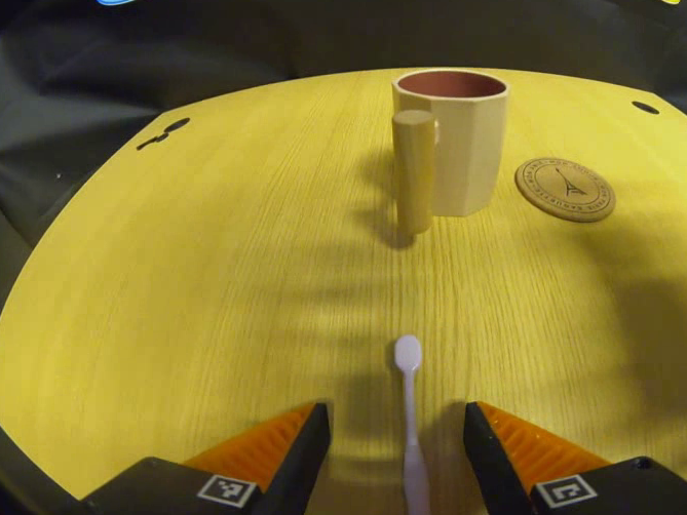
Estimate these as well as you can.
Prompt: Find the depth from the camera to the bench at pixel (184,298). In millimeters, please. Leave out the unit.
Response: 224

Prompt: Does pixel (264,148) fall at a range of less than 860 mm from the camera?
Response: Yes.

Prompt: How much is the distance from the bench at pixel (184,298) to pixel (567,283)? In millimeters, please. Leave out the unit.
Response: 264

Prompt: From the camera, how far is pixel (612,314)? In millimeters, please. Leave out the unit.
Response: 148

